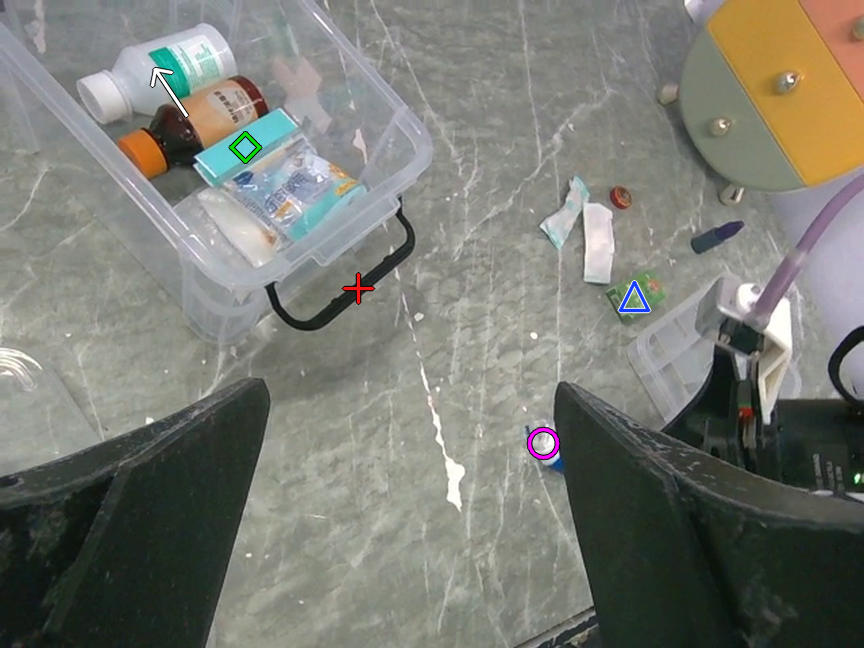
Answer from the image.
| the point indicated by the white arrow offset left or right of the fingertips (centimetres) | left 19 |
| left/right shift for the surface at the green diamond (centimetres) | left 13 |
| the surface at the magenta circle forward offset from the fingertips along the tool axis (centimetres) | 12 |
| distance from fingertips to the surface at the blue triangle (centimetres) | 42 |
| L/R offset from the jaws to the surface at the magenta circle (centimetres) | right 9 |
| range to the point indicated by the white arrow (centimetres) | 35 |
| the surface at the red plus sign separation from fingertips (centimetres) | 18 |
